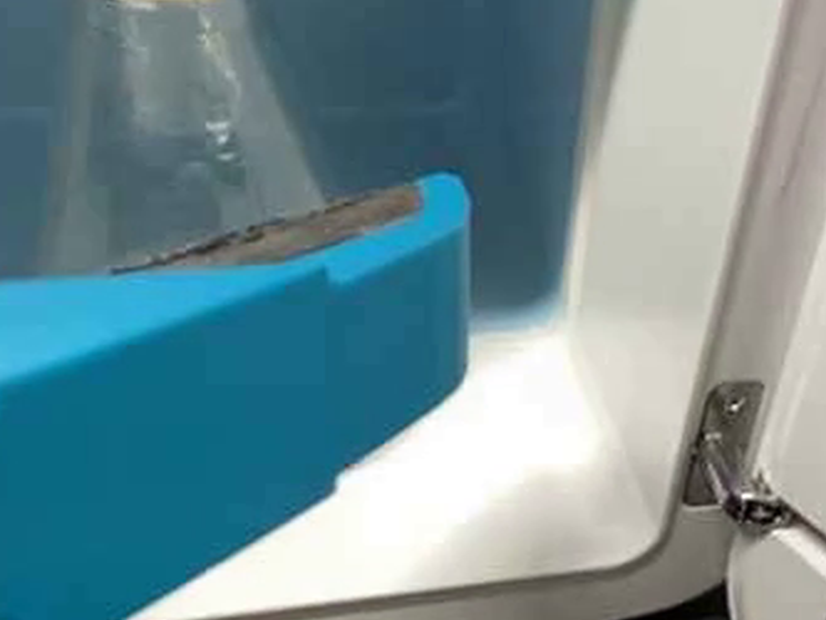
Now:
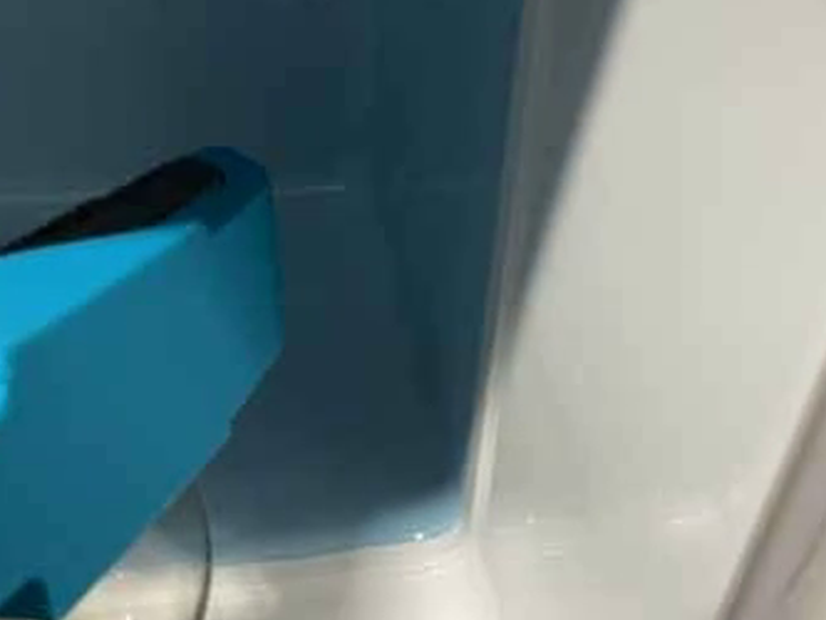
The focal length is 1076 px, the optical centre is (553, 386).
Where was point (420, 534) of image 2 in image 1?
[532, 325]
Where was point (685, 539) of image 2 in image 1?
[716, 192]
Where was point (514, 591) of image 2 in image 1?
[605, 342]
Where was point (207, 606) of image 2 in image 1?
hidden
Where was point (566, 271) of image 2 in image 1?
[640, 70]
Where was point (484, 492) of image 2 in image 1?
[581, 285]
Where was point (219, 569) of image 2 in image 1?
hidden
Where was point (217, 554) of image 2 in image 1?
hidden
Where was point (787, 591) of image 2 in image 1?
[778, 212]
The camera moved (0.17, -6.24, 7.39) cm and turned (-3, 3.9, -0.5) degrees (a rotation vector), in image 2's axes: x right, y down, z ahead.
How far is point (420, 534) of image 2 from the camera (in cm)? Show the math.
In image 1: (532, 325)
Lens distortion: small
Corrected for the turn = (532, 325) rotated by (3, -3.9, 0.5) degrees = (459, 267)
Disparity in y = 267 − 534 = -267 px
Pixels from centre = 267 − 386 = -119 px
Depth = (focal length × move down − pixels from centre × move ahead) / disparity = (1076 × (-6.24) − (-119) × 7.39) / (-267) = (-6714.24 − (-879.41)) / (-267) = -5834.83 / (-267) = 21.9 cm
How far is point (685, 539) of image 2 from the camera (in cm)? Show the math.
In image 1: (716, 192)
Lens distortion: small
Corrected for the turn = (716, 192) rotated by (3, -3.9, 0.5) degrees = (645, 136)
Disparity in y = 136 − 539 = -403 px
Pixels from centre = 136 − 386 = -250 px
Depth = (focal length × move down − pixels from centre × move ahead) / disparity = (1076 × (-6.24) − (-250) × 7.39) / (-403) = (-6714.24 − (-1847.5)) / (-403) = -4866.74 / (-403) = 12.1 cm
